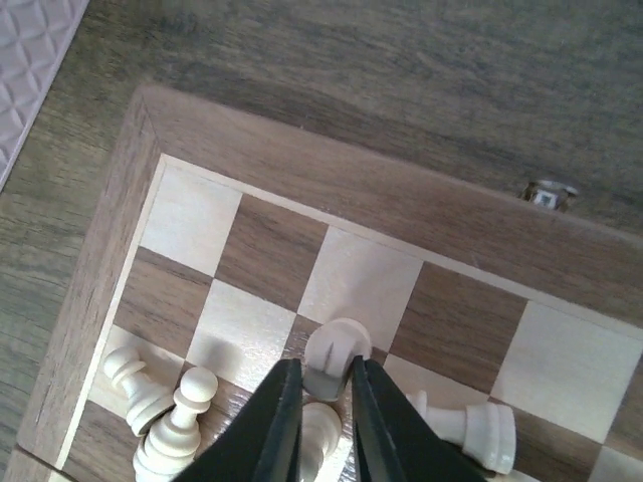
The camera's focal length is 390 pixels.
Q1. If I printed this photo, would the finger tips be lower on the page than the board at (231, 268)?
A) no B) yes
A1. B

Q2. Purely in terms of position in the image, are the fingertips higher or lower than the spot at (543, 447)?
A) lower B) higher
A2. B

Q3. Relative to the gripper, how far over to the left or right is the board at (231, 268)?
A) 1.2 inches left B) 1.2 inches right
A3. A

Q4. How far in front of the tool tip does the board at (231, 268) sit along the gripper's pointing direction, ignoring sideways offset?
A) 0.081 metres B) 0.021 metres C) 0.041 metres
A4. C

